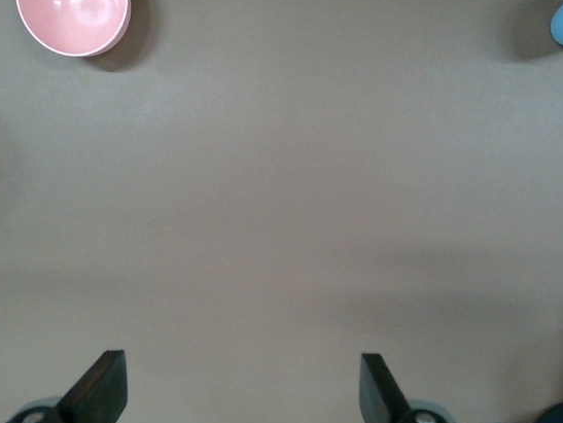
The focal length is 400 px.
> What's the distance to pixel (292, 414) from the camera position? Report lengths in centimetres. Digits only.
60.9
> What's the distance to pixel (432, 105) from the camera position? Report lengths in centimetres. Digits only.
53.8
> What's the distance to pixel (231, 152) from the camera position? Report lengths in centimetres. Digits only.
54.8
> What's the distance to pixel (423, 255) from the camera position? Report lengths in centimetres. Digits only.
56.8
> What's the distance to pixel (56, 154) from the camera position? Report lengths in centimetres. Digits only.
55.3
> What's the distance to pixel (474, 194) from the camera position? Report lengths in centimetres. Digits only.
55.5
